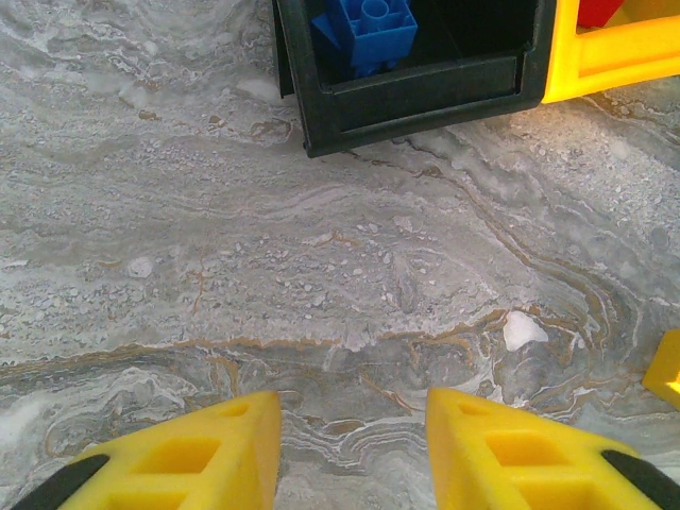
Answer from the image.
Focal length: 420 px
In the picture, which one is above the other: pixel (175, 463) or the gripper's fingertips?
The gripper's fingertips.
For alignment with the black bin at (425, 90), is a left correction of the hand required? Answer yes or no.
No.
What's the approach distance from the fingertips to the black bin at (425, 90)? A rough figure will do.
5 in.
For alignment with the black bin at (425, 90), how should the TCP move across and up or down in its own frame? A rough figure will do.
1 in right and 2 in up.
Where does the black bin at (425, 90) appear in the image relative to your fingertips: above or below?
Above.
